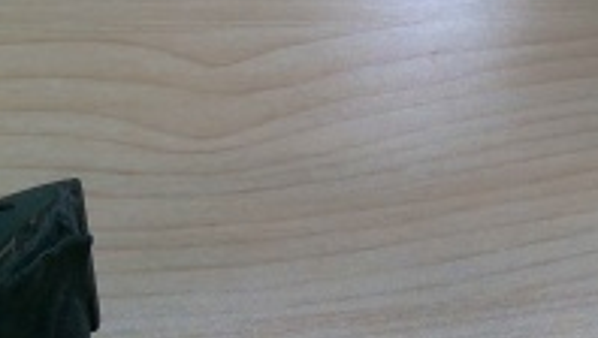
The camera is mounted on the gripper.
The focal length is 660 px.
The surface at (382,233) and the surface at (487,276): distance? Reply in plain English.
Approximately 2.3 centimeters.

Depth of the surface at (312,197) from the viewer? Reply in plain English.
The camera is 14.0 centimeters from the surface at (312,197).

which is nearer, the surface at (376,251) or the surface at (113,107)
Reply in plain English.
Pretty sure it's the surface at (376,251).

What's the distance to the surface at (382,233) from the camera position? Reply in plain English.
It's roughly 13.4 centimeters from the lens.

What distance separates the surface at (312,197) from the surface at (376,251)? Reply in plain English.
About 1.9 centimeters apart.

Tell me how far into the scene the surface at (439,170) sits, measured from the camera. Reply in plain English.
14.6 centimeters or so.

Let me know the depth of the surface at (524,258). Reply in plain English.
That's 13.1 centimeters.

